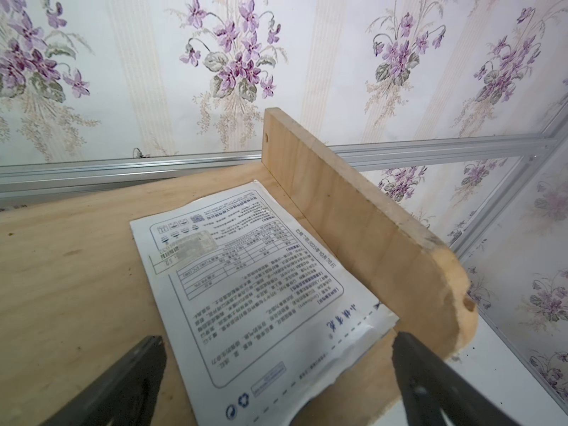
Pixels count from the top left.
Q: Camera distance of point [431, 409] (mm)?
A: 80 millimeters
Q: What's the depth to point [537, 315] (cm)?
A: 60.5 centimeters
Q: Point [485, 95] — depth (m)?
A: 0.430 meters
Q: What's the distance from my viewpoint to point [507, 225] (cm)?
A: 64.0 centimeters
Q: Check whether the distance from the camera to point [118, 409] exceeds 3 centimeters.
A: Yes
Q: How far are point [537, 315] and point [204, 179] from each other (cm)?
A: 84.2 centimeters
